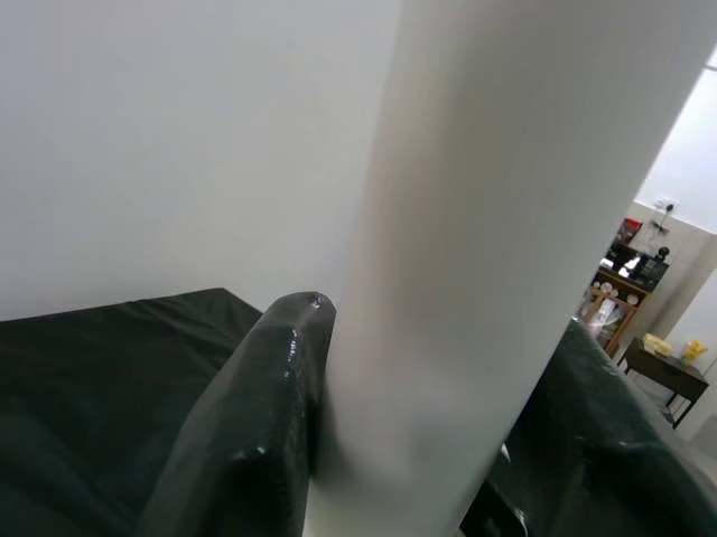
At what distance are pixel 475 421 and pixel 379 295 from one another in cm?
2.2

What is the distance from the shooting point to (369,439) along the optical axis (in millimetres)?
64

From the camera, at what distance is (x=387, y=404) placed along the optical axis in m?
0.061

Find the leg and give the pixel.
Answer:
(471, 257)

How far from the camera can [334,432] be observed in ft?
0.222

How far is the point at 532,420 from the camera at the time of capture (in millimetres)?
67

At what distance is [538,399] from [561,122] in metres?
0.038

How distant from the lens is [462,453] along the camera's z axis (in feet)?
0.213

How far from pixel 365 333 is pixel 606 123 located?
39 mm

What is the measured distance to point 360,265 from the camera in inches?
2.38

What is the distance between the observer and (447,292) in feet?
0.181

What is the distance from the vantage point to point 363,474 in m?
0.067

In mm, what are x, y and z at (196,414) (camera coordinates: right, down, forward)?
(-21, 19, 59)

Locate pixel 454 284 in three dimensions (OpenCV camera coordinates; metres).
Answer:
(0.011, 0.002, 0.055)

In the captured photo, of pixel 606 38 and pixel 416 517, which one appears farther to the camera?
pixel 416 517

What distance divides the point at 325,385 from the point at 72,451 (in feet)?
1.178

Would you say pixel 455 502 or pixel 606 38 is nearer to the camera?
pixel 606 38
